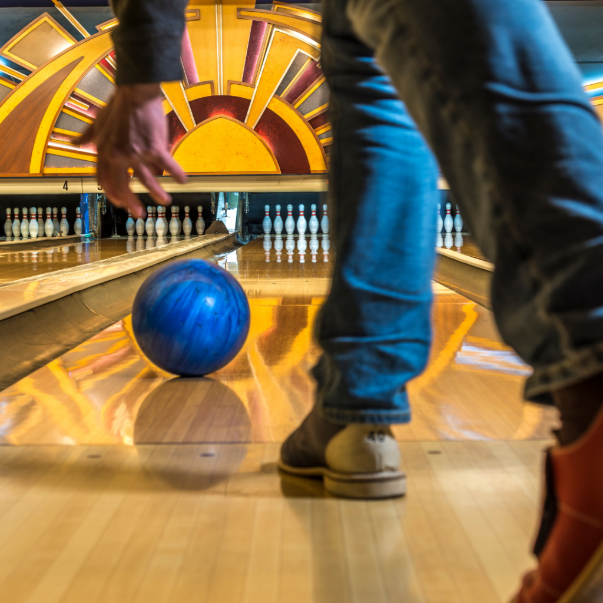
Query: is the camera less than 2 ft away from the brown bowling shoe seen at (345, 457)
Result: no
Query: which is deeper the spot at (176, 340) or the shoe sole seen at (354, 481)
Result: the spot at (176, 340)
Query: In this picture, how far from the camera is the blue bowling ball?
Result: approx. 7.0 ft
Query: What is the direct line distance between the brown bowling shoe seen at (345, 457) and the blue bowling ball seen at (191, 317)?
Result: approx. 2.5 ft
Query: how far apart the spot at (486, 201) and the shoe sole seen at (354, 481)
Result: approx. 1.8 ft
